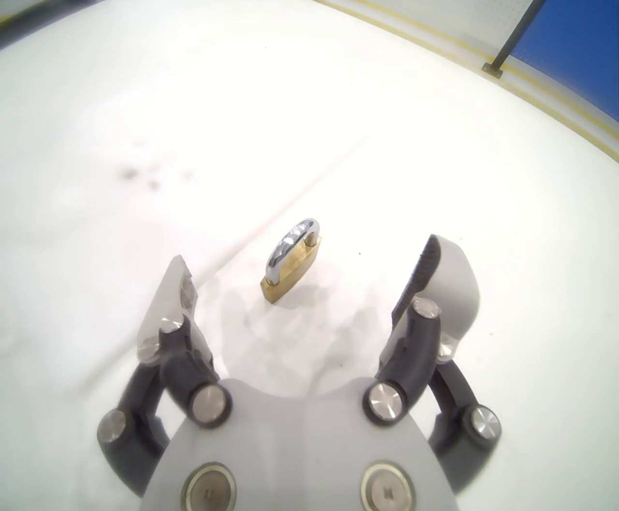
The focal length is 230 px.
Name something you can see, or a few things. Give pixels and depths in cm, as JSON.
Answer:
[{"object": "bench", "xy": [145, 121], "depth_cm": 21.0}]

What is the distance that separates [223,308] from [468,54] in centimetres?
217.9

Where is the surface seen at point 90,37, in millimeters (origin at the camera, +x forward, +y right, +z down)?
(269, -285, -276)

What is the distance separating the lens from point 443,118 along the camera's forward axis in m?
0.25

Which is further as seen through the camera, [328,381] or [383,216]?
[383,216]

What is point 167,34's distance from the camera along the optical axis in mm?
279

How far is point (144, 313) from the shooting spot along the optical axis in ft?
0.47

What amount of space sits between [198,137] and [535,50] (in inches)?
83.74

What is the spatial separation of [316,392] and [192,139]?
8.77 inches

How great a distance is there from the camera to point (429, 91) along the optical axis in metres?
0.27

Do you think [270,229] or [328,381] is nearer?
[328,381]

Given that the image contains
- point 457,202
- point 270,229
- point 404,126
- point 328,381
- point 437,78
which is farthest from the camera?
point 437,78

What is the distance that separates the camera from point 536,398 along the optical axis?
0.459 feet

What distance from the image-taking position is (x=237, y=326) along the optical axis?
0.478 feet

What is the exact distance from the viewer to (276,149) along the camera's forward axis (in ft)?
0.69

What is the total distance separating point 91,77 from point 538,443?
19.83 inches

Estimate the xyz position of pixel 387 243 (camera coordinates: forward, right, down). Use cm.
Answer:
(17.9, 6.3, -0.3)

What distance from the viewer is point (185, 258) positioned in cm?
15.9
